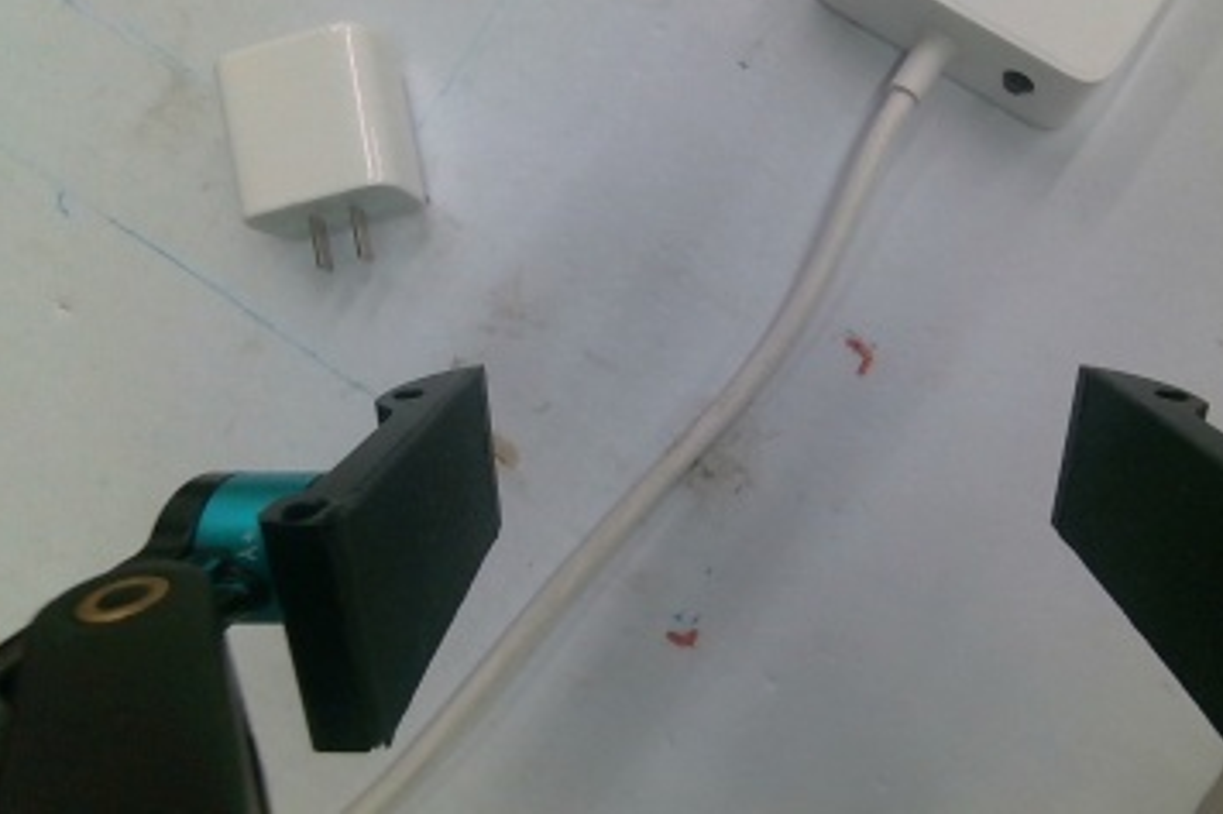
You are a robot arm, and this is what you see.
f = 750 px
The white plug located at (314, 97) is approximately five centimetres in width.
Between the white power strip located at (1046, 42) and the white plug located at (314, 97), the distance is twenty centimetres.
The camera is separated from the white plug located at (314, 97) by twenty-one centimetres.
